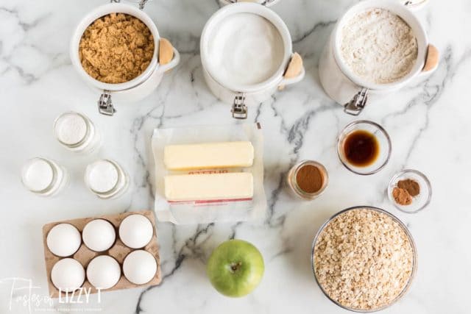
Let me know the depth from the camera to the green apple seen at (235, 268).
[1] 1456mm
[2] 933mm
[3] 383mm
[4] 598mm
[2] 933mm
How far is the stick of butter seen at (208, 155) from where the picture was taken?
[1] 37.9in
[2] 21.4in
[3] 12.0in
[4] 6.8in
[1] 37.9in
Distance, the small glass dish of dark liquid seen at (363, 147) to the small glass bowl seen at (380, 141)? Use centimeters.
2.4cm.
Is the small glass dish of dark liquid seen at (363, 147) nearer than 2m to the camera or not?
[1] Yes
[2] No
[1] Yes
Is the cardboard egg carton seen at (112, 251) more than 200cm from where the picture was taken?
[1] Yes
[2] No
[2] No
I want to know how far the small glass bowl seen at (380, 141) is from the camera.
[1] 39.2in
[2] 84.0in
[1] 39.2in
